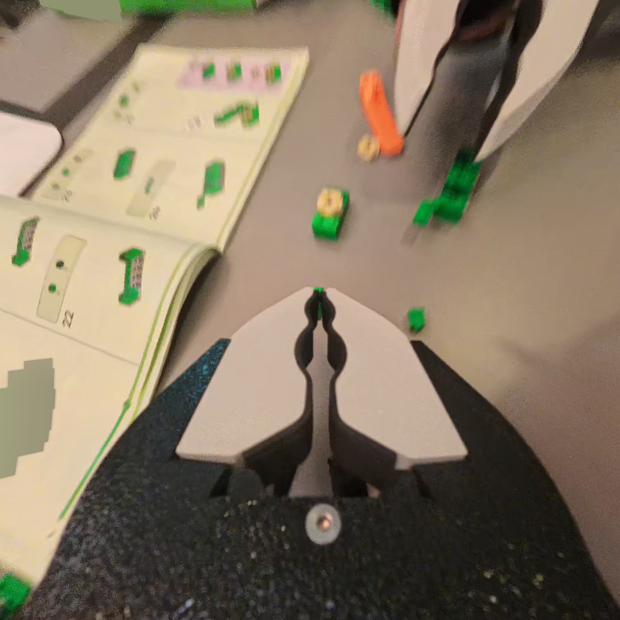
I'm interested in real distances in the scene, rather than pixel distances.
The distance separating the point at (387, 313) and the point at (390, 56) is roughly 0.24 meters.
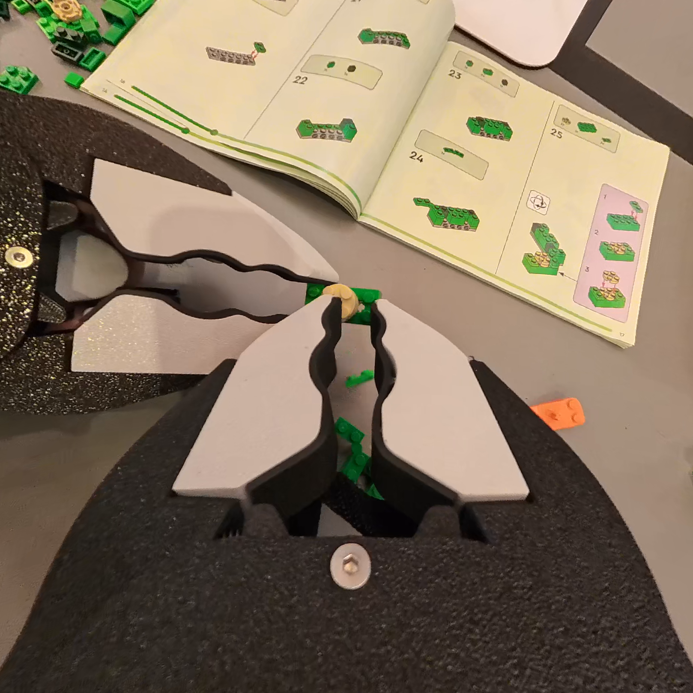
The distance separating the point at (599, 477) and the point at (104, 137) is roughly 0.29 meters.
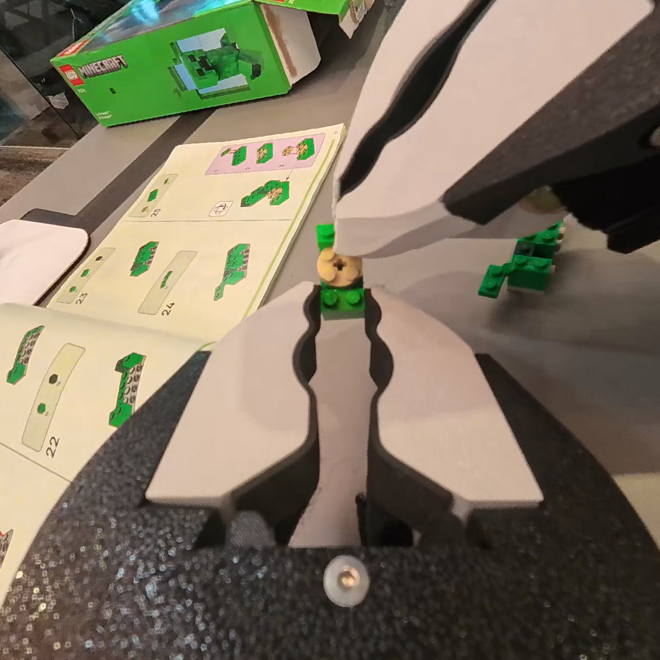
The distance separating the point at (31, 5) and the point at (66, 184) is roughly 3.28 meters.
